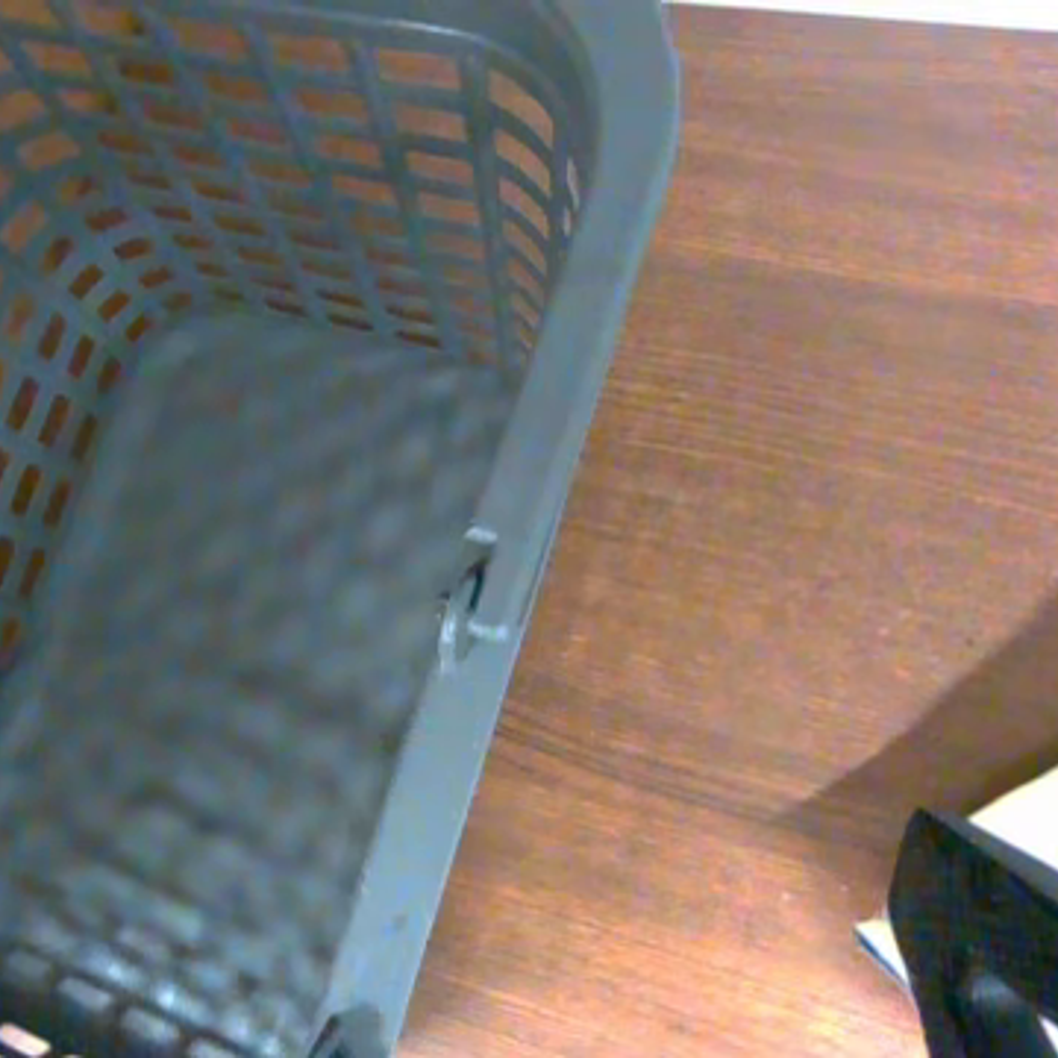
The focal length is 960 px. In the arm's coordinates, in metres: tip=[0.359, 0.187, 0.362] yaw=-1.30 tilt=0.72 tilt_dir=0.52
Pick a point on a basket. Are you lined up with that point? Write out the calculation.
Basket: at (63, 321)
Spot straight below the gripper: (591, 788)
Gap right in the picture ≈ -0.242 m
Gap up in the picture ≈ 0.218 m
Picture right, in the arm's axes = (cos(yaw), sin(yaw)) = (cos(-1.30), sin(-1.30)) = (0.267, -0.964)
Picture up, in the arm's axes = (-sin(yaw), cos(yaw)) = (0.964, 0.267)
Move = gap right * picture right + gap up * picture up = -0.242 * (0.267, -0.964) + 0.218 * (0.964, 0.267) = (0.146, 0.291) m
Goal = tip + move = (0.359, 0.187) + (0.146, 0.291) = (0.505, 0.478) m
Length of the move = sqrt(0.146^2 + 0.291^2) = 0.326 m
Lined up (within 0.02 m)? 0.326 >= 0.02, so no
